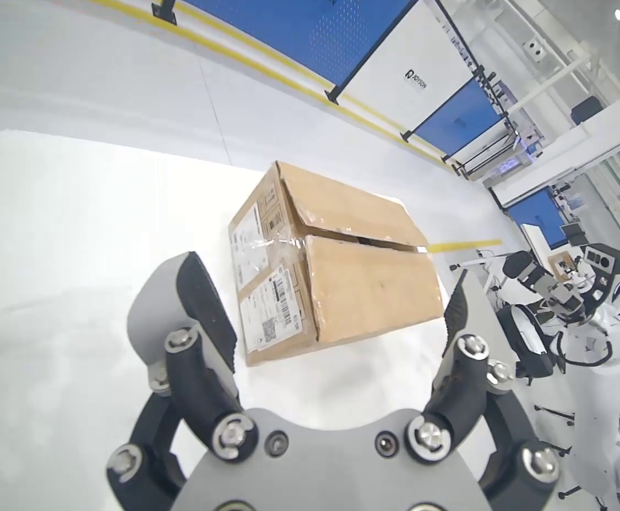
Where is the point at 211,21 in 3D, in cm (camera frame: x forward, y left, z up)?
(183.0, 69.7, 164.0)

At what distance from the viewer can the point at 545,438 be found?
6.823ft

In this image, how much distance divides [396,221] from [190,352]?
456 millimetres

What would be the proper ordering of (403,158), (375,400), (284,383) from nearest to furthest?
(284,383) < (375,400) < (403,158)

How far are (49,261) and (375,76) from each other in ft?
9.170

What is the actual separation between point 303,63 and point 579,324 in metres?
2.433

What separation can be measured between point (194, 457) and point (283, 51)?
2456 millimetres

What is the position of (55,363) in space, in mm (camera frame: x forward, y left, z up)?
(272, 260, -111)

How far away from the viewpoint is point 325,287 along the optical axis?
0.976 ft

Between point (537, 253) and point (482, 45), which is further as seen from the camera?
point (482, 45)

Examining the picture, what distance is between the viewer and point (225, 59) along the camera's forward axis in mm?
1805

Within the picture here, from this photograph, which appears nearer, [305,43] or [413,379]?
[413,379]

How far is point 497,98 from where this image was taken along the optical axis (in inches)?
118.96

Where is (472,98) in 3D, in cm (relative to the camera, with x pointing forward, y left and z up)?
(288.9, -190.4, 186.3)

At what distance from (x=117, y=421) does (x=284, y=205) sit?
0.299 m

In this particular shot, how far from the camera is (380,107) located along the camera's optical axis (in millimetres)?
2743

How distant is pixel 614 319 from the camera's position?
0.402 m

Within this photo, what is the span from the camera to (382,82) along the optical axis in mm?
2447

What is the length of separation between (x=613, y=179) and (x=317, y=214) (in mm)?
8658

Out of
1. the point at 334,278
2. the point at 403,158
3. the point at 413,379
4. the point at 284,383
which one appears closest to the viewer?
the point at 334,278

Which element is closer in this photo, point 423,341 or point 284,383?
point 284,383

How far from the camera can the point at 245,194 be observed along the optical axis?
1.733ft

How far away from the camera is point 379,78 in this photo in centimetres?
239.7
